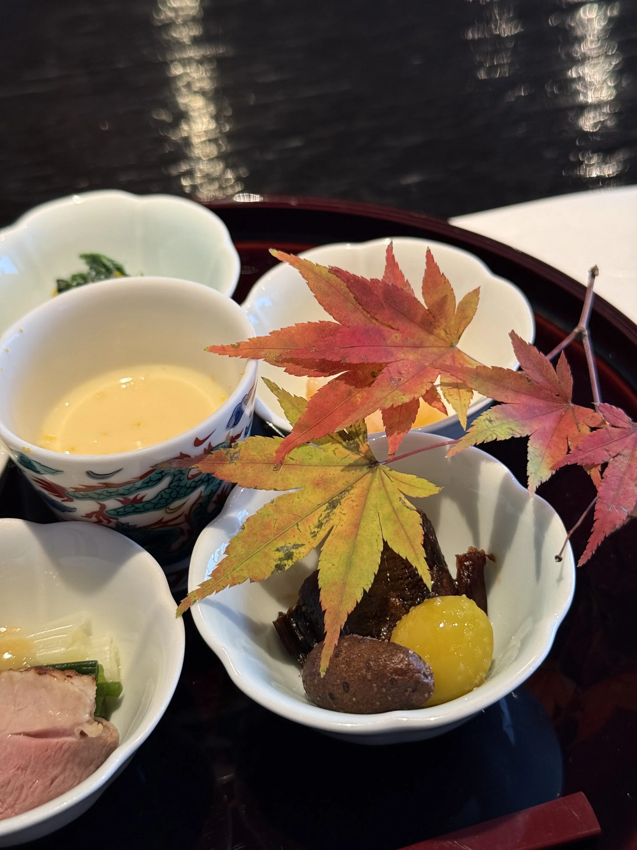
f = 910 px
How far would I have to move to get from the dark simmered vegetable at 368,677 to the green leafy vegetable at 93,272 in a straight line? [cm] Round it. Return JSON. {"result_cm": 18}
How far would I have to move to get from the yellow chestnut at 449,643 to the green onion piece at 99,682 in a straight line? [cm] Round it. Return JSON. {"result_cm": 8}
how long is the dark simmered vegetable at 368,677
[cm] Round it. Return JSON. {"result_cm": 3}
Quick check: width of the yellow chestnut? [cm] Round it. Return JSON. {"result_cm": 2}
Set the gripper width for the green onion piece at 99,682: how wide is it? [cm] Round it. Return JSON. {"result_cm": 1}
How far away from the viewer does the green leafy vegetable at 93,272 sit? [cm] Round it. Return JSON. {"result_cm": 31}
